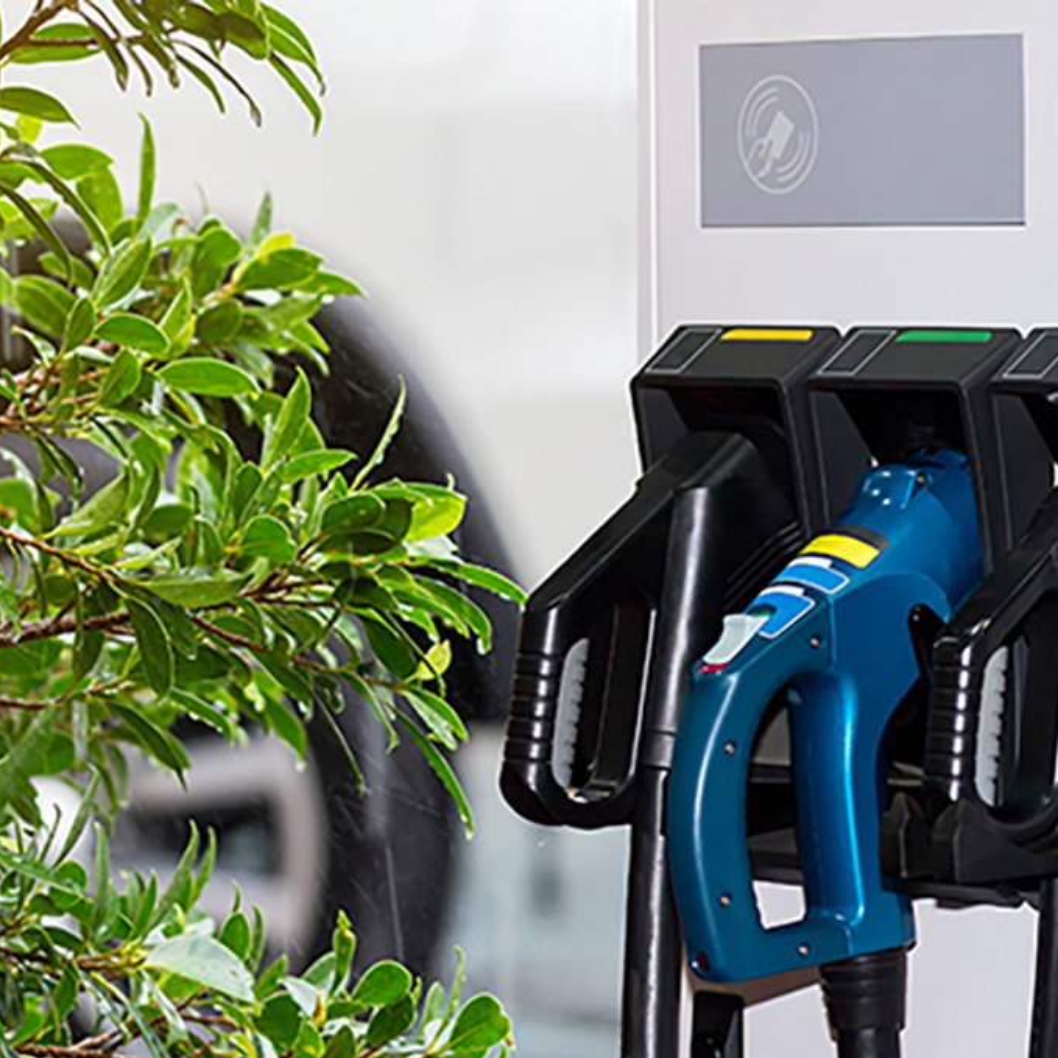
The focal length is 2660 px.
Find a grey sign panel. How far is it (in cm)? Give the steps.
Location: (865, 131)
Endpoints: (703, 137), (1024, 128)
Apparent span = sqrt((1024 - 703)**2 + (137 - 128)**2) = 321 px
Actual span ~ 20.7 cm
Depth = focal length * actual span / apparent span = 2660 * 20.7 / 321 = 171.5 cm
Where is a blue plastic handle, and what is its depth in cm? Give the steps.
Location: (831, 725)
Endpoints: (728, 977), (920, 458)
Apparent span = sqrt((920 - 728)**2 + (977 - 458)**2) = 553 px
Actual span ~ 31.1 cm
Depth = focal length * actual span / apparent span = 2660 * 31.1 / 553 = 149.6 cm
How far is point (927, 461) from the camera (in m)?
1.565
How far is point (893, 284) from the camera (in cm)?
170.4
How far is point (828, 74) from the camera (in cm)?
171.7
